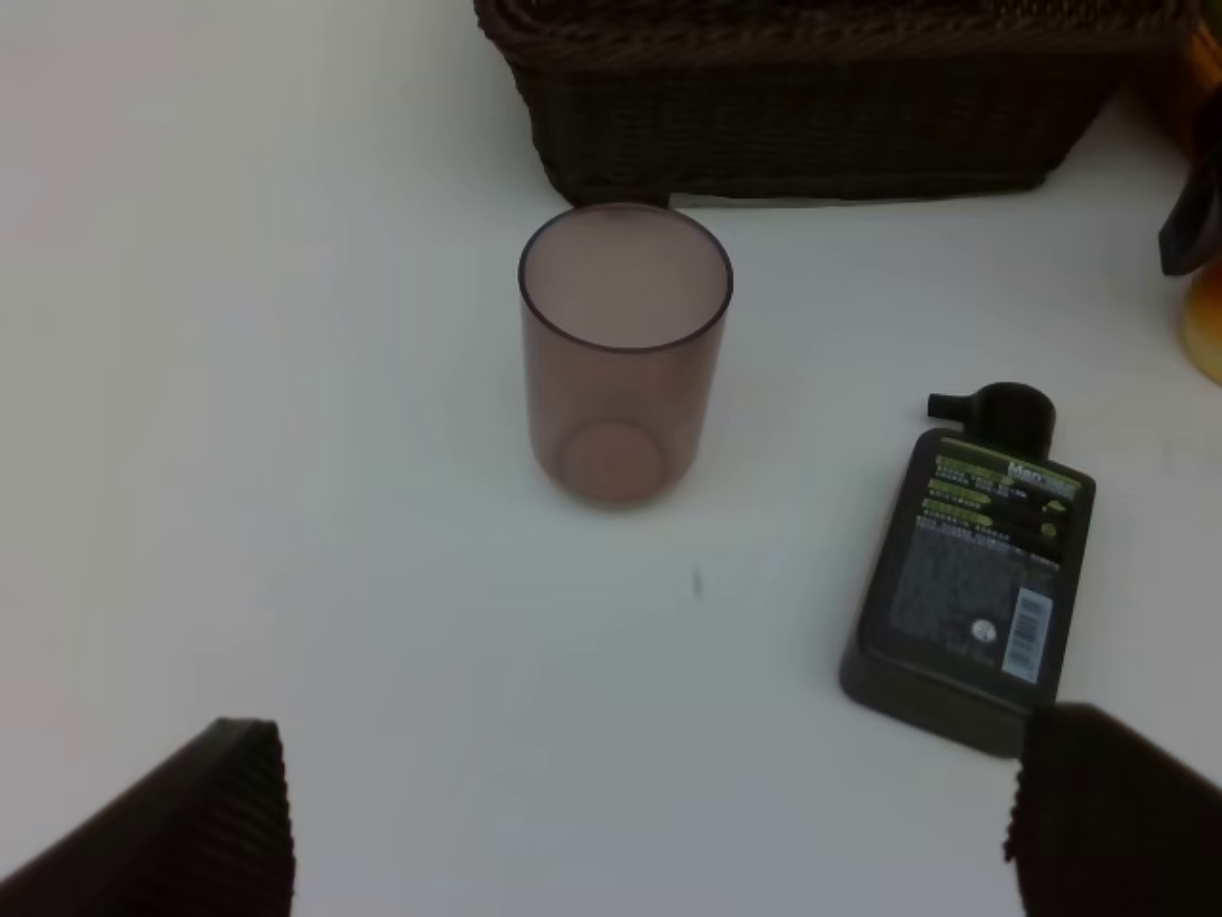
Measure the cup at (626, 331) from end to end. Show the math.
Real size ≈ 10.8 cm
Endpoints: (626, 205), (626, 503)
Apparent size = 503 - 205 = 298 px
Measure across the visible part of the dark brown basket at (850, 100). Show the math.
Real size ≈ 24.2 cm
Endpoints: (527, 102), (1102, 102)
Apparent size = 1102 - 527 = 575 px
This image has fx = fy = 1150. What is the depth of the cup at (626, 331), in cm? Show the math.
Distance from the camera = focal length × real size / apparent size = 1150 × 10.8 / 298 = 41.7 cm
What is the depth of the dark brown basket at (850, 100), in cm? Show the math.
Distance from the camera = focal length × real size / apparent size = 1150 × 24.2 / 575 = 48.4 cm
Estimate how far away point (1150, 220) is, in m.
0.541
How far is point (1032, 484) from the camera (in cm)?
41.0
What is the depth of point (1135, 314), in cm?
50.8
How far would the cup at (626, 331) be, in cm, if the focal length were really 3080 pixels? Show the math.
Distance from the camera = focal length × real size / apparent size = 3080 × 10.8 / 298 = 111.6 cm
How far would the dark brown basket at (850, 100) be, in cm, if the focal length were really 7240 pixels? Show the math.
Distance from the camera = focal length × real size / apparent size = 7240 × 24.2 / 575 = 304.7 cm
